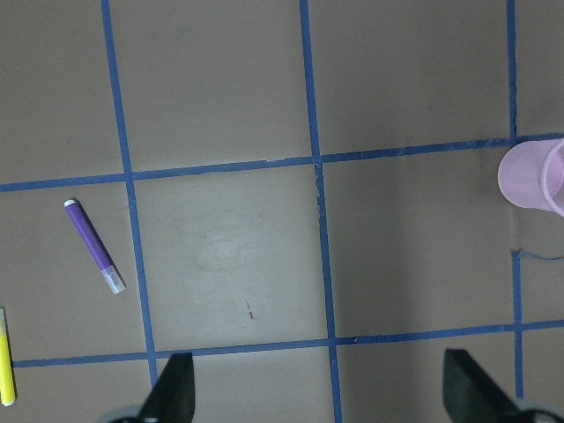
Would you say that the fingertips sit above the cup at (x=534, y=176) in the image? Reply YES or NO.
NO
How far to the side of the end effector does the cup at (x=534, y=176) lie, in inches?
right by 9.6 in
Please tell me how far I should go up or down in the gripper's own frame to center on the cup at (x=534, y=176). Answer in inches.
up by 2.6 in
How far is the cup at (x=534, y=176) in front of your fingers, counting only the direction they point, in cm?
roughly 27.2 cm
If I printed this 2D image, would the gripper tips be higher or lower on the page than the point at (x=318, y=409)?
higher
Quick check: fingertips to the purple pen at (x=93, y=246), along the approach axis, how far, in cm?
roughly 36.3 cm
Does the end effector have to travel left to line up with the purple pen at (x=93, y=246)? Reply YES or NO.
YES
